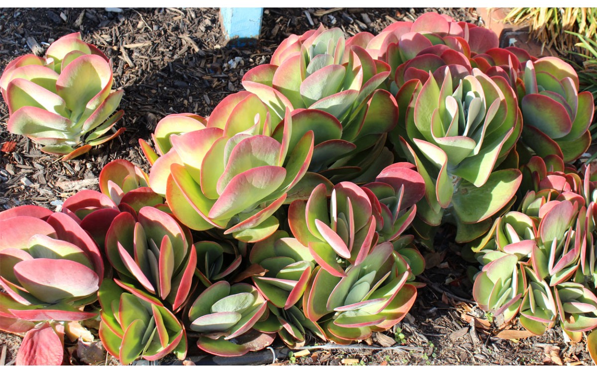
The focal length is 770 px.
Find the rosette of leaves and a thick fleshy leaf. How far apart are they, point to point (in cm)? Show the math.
Rosette of leaves: pixel (237, 169), depth ~ 106.9 cm
Thick fleshy leaf: pixel (56, 278), depth ~ 103.9 cm
Offset across the image ~ 28.2 cm
Depth offset = 106.9 - 103.9 = 3.0 cm
Straight-line distance = sqrt(offset across the image**2 + depth offset**2) = sqrt(28.2**2 + 3.0**2) = 28.4 cm
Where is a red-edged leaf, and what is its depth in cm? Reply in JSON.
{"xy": [41, 348], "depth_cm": 112.7}
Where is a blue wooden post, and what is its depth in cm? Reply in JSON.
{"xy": [241, 24], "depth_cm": 174.7}
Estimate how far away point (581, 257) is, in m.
1.210
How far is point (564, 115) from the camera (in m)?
1.313
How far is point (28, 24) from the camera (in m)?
1.751
